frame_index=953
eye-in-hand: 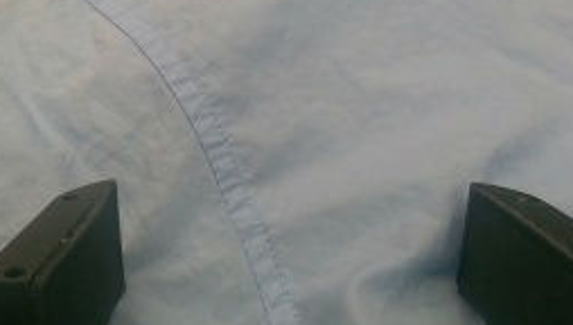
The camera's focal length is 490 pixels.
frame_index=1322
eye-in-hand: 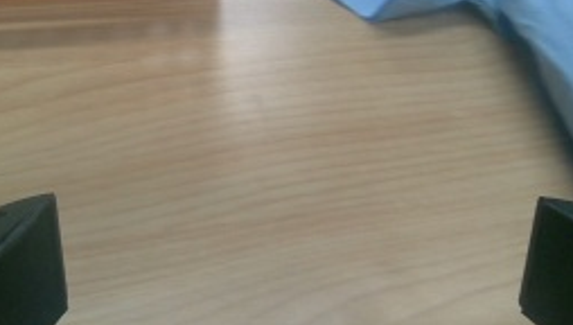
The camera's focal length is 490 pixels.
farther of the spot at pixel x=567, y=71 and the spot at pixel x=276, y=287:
the spot at pixel x=567, y=71
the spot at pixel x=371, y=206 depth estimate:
174 mm
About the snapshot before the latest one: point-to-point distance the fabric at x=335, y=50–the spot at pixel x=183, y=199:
58 mm
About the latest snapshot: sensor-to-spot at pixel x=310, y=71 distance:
217 mm
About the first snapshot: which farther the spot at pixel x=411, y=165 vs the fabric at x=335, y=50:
the fabric at x=335, y=50
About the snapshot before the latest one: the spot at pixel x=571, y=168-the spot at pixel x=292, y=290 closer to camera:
the spot at pixel x=292, y=290
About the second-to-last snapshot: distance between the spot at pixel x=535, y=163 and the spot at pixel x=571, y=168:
8 mm
